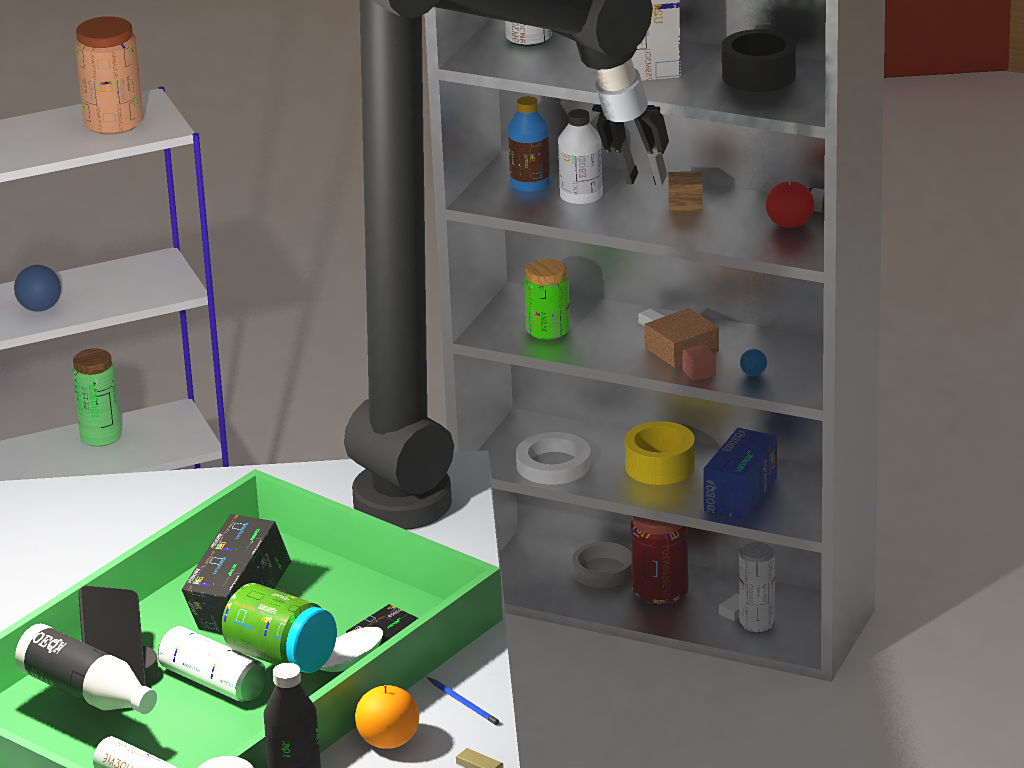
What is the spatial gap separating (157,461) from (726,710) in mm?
932

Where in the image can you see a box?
(234,567)

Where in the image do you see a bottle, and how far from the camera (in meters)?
[291, 722], 3.941 meters

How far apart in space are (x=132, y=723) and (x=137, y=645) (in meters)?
0.10

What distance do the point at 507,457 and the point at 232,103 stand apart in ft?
6.19

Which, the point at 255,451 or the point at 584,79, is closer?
the point at 584,79

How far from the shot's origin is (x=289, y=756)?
3.96 metres

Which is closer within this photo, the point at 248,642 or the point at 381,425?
the point at 248,642

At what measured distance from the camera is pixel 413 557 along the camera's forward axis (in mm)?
4384

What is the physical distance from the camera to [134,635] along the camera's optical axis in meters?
4.24

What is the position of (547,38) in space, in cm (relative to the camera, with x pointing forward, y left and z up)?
(509.4, -5.1, 49.5)

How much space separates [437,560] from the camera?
4357 millimetres

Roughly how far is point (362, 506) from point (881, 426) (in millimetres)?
1593

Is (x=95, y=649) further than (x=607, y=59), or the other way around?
(x=607, y=59)

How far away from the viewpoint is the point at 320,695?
4088mm

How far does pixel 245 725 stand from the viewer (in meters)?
4.17

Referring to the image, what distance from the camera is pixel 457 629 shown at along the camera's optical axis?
4.27 m

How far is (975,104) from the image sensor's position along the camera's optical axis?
22.793 feet

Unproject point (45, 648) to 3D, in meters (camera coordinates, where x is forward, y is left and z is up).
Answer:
(4.145, 0.543, -0.308)
